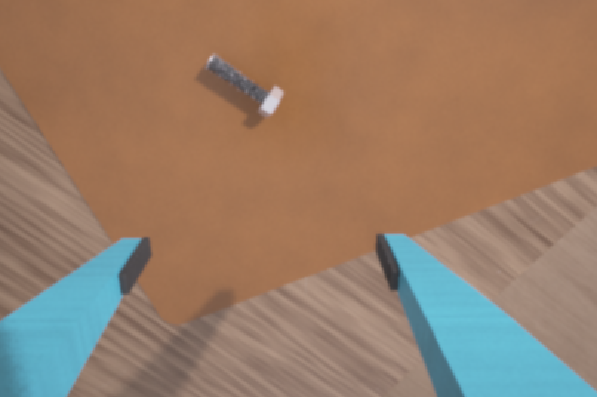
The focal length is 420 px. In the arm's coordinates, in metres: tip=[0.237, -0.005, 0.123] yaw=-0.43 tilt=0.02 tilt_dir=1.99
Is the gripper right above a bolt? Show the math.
Bolt: at (246, 85)
Going straight down, the gripper lands at: (274, 167)
Error right in the picture ≈ -0.011 m
Error up in the picture ≈ 0.042 m
Picture right, in the arm's axes = (cos(yaw), sin(yaw)) = (cos(-0.43), sin(-0.43)) = (0.909, -0.417)
Picture up, in the arm's axes = (-sin(yaw), cos(yaw)) = (0.417, 0.909)
Move = error right × picture right + error up × picture up = -0.011 × (0.909, -0.417) + 0.042 × (0.417, 0.909) = (0.008, 0.043) m
New position = tip + move = (0.237, -0.005) + (0.008, 0.043) = (0.245, 0.038) m
Length of the move = √(0.008² + 0.043²) = 0.044 m
Lined up (within 0.02 m)? 0.044 ≥ 0.02, so no
